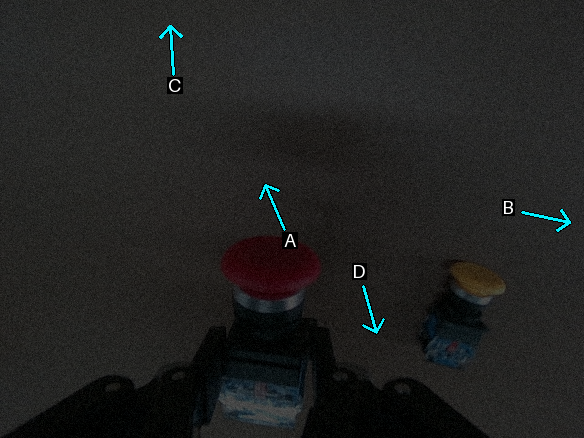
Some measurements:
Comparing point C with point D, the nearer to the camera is point C.
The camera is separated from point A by 10.7 inches.
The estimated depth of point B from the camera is 10.2 inches.
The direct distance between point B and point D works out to 6.7 inches.
